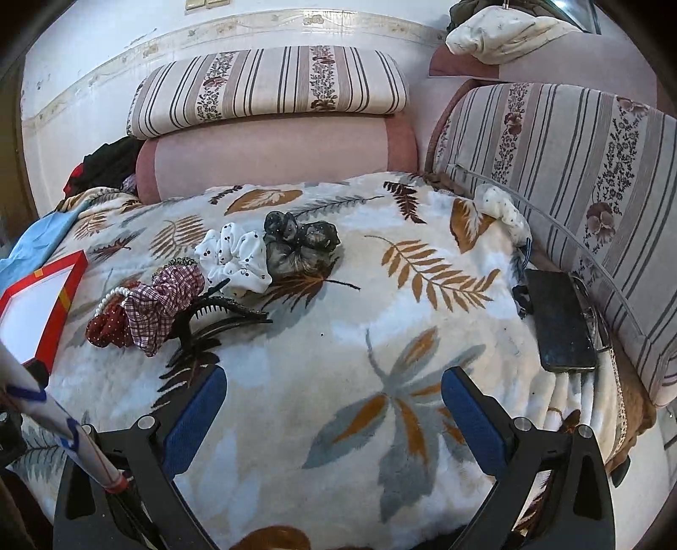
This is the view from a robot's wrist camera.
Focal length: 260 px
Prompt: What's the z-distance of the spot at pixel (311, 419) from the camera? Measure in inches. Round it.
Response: 6

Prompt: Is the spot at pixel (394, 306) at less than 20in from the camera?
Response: yes

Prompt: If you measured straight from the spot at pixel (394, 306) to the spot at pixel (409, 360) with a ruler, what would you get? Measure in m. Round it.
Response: 0.07

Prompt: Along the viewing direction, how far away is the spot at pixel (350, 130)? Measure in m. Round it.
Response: 0.56

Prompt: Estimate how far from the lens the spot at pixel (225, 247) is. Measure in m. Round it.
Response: 0.25

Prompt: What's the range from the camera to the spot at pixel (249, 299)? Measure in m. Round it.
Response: 0.26

